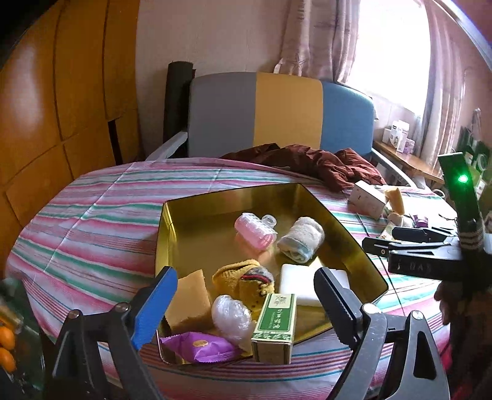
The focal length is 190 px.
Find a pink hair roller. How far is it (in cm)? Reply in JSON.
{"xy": [253, 231], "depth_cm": 29.4}
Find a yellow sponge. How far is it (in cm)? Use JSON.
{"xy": [191, 302], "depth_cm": 18.9}
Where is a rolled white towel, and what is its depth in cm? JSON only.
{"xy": [303, 240], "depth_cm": 26.6}
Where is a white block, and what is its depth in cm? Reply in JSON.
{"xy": [298, 286], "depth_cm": 21.9}
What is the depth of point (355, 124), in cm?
88.8
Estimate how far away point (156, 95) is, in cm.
106.3
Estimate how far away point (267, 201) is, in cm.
38.8
